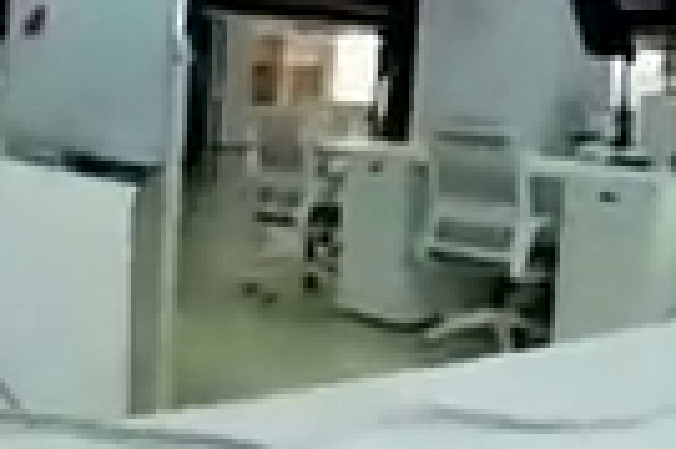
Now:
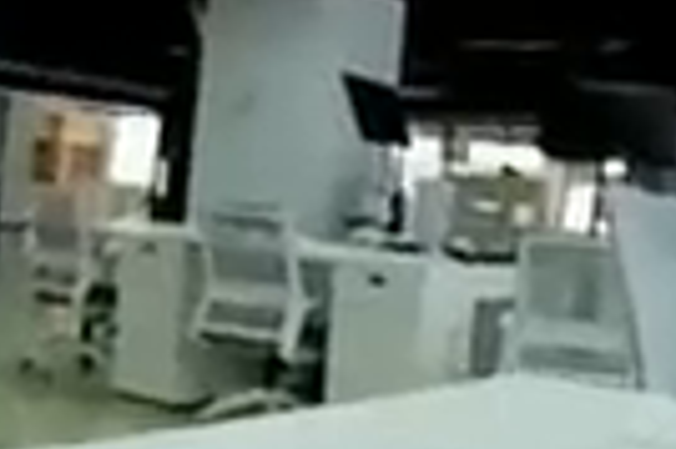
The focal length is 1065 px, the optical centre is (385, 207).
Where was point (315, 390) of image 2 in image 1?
[546, 311]
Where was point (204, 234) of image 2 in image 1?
[429, 152]
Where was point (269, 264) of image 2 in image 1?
[497, 182]
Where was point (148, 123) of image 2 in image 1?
[369, 41]
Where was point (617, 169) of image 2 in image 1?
out of view
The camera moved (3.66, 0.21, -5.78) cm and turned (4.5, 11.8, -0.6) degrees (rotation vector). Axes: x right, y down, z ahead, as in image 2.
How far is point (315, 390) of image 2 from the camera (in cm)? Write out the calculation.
In image 1: (546, 311)
Lens distortion: small
With the camera's turn undone = (546, 311) rotated by (-4.5, -11.8, 0.6) degrees = (324, 396)
Disparity in x = 324 - 315 = 9 px, too small to triangulate
Estimated depth ~ 422.0 cm
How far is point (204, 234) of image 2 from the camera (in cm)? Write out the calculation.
In image 1: (429, 152)
Lens distortion: small
With the camera's turn undone = (429, 152) rotated by (-4.5, -11.8, 0.6) degrees = (208, 235)
Disparity in x = 208 - 204 = 4 px, too small to triangulate
Estimated depth ~ 431.8 cm
